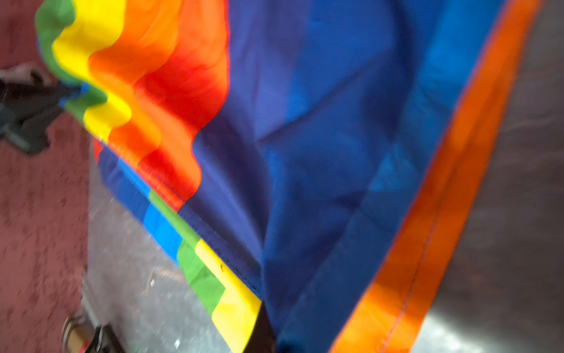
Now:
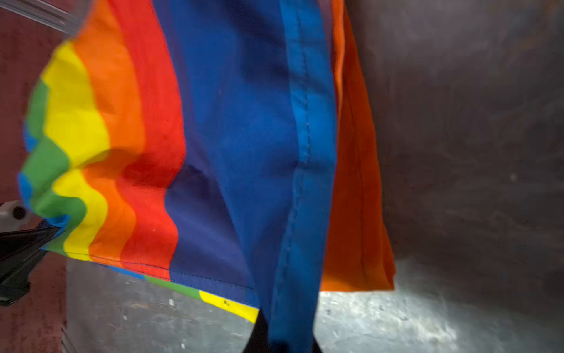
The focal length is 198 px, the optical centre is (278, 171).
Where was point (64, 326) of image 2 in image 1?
[85, 271]
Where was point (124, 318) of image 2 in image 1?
[151, 281]
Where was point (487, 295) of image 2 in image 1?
out of view
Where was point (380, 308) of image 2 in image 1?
out of view
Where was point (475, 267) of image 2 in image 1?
out of view
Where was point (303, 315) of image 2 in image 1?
on the gripper
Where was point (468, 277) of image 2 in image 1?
out of view
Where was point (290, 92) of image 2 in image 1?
moved
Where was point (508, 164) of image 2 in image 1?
out of view
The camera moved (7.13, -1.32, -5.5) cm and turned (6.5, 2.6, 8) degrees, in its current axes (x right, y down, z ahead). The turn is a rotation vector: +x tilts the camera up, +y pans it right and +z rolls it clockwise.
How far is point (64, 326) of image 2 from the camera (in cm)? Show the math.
In image 1: (85, 271)
Lens distortion: small, but non-square pixels can throw off triangulation
Estimated depth ≈ 50.0 cm
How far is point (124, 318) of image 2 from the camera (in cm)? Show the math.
In image 1: (151, 281)
Lens distortion: small, but non-square pixels can throw off triangulation
Estimated depth ≈ 30.2 cm
